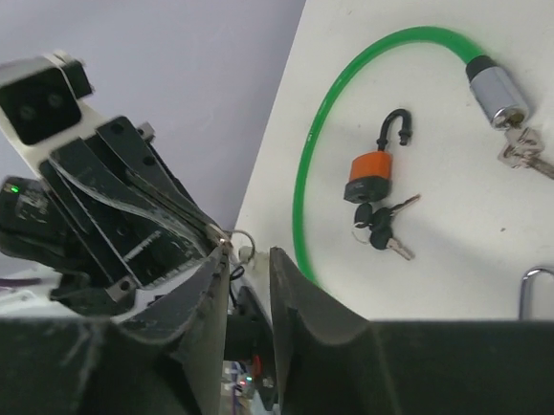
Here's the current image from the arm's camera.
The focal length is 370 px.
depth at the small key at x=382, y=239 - 32.4 centimetres.
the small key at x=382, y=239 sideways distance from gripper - Right by 11.4 centimetres.
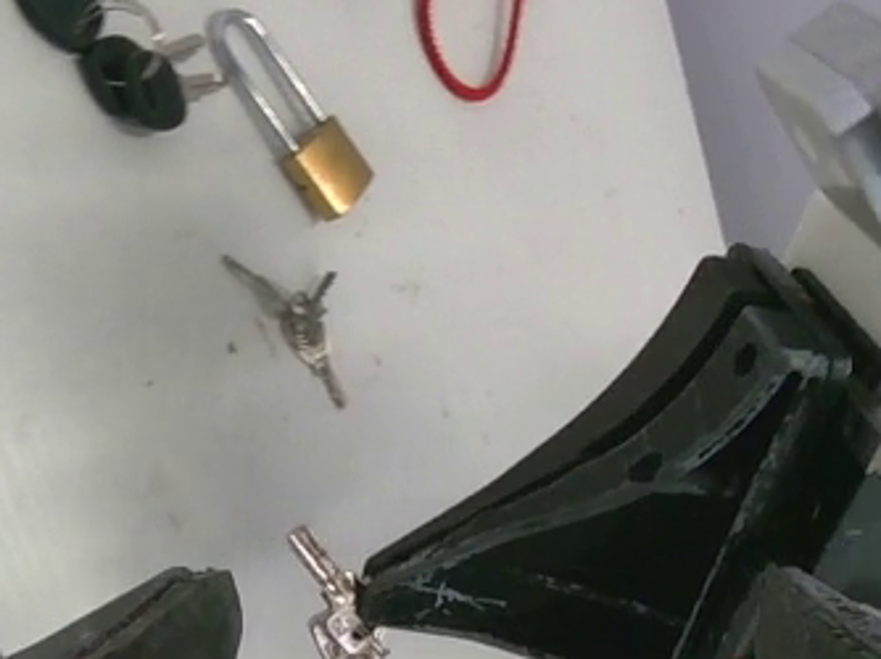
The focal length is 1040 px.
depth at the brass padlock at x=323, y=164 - 35.3 centimetres.
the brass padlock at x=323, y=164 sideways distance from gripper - Left by 5.9 centimetres.
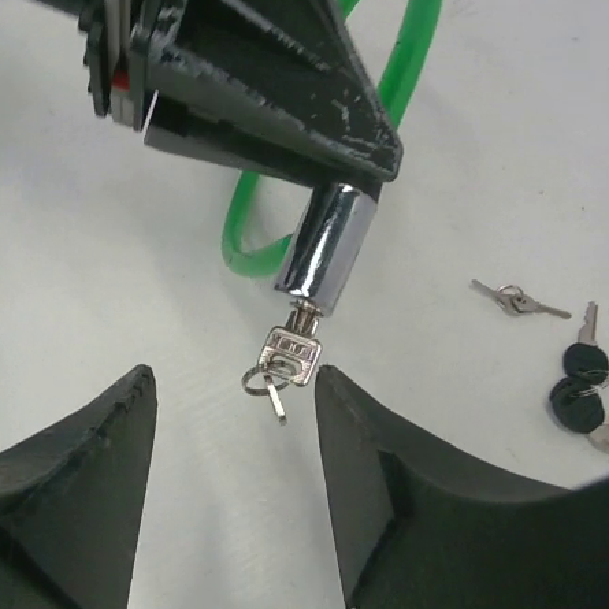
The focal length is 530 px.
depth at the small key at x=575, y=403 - 27.1 centimetres.
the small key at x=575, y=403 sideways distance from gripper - Right by 17.3 centimetres.
